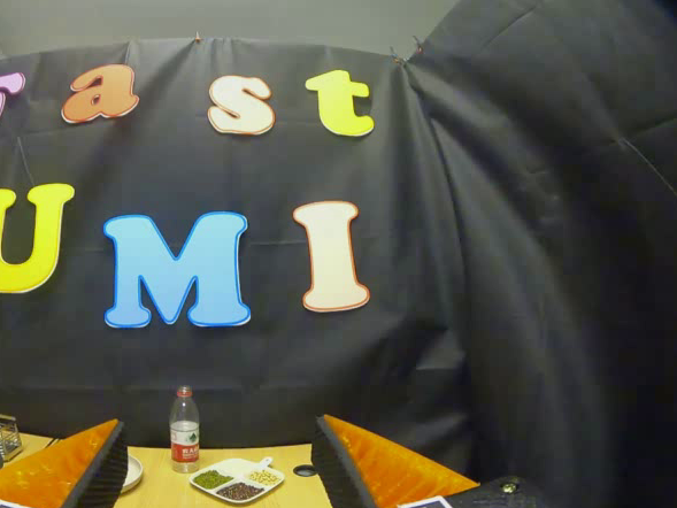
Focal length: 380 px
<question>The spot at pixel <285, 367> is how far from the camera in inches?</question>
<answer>32.4 in.</answer>
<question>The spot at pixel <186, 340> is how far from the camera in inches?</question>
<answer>30.3 in.</answer>
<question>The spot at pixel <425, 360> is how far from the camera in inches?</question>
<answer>34.7 in.</answer>
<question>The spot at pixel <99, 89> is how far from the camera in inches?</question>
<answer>33.5 in.</answer>
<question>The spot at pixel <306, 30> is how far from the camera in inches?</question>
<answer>85.0 in.</answer>
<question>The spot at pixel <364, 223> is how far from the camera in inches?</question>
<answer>37.9 in.</answer>
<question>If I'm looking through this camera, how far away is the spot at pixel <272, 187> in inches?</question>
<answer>36.2 in, roughly.</answer>
